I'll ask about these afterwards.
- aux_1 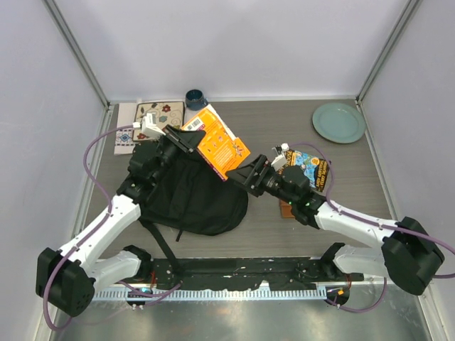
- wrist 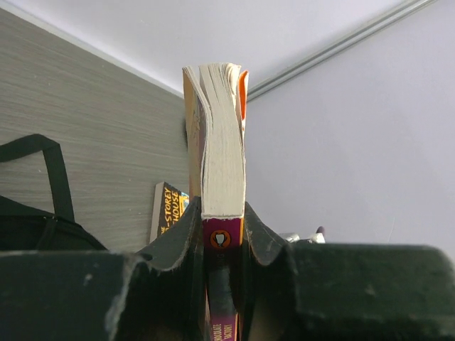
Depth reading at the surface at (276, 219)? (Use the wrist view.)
32.9 inches
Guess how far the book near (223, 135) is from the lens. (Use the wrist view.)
4.0 inches
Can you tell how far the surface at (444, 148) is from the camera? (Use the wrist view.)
25.8 inches
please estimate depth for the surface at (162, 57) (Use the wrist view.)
26.0 inches
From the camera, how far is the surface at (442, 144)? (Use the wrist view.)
25.9 inches
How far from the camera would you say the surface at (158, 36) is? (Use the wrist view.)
23.6 inches
